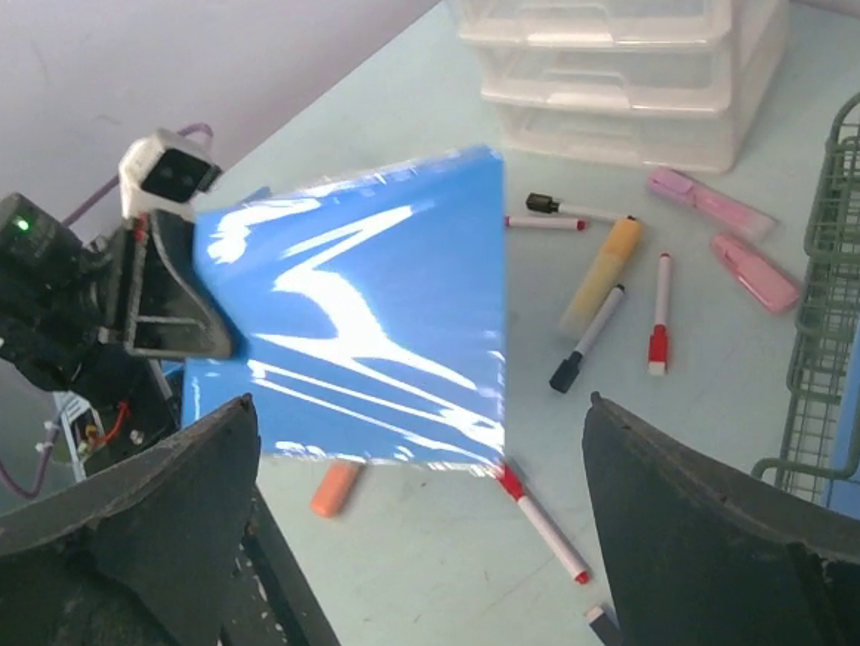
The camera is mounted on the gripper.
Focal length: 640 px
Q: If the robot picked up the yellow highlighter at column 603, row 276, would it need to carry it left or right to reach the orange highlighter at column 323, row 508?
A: Left.
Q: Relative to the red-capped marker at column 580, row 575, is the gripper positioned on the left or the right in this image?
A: Left.
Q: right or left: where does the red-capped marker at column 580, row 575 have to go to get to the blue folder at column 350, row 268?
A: Left.
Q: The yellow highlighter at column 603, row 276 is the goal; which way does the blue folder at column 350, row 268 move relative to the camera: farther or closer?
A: Farther.
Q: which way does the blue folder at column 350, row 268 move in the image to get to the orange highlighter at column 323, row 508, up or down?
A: Down.
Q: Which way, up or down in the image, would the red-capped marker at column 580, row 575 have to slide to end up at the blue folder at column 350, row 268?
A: Up.
